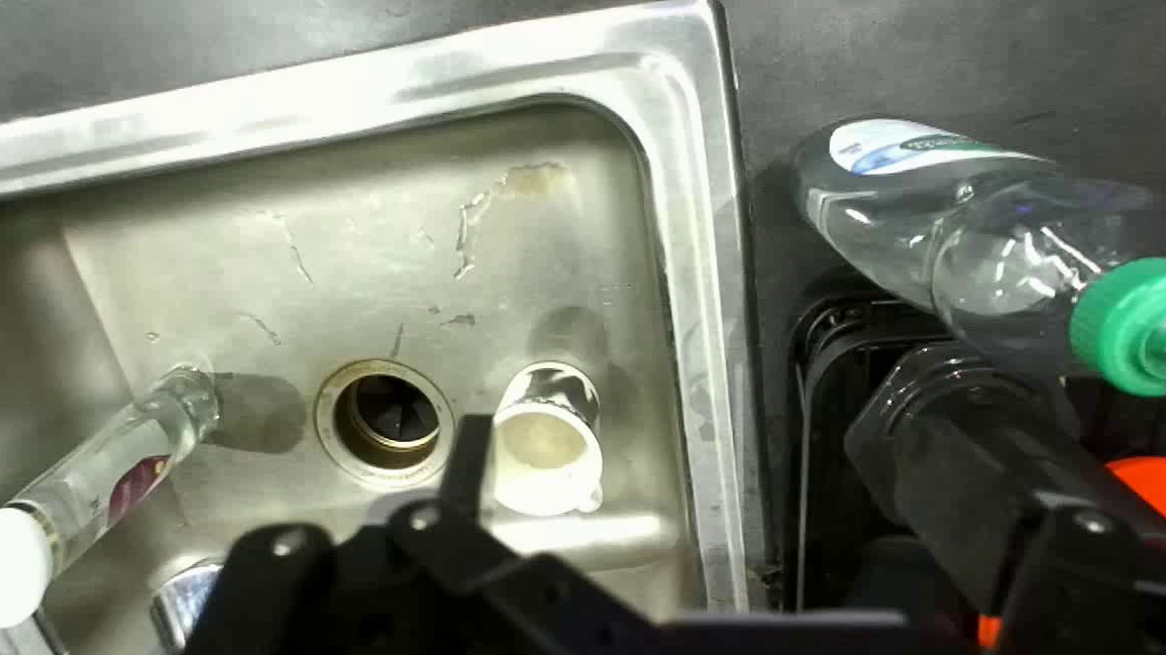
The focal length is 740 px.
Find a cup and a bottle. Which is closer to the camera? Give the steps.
Cup: at (547, 460), depth ≈ 50.0 cm
Bottle: at (9, 551), depth ≈ 39.1 cm
Depths: 39.1 < 50.0
Answer: bottle
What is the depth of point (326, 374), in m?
0.57
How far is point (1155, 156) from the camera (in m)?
0.36
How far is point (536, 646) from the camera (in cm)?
8.2
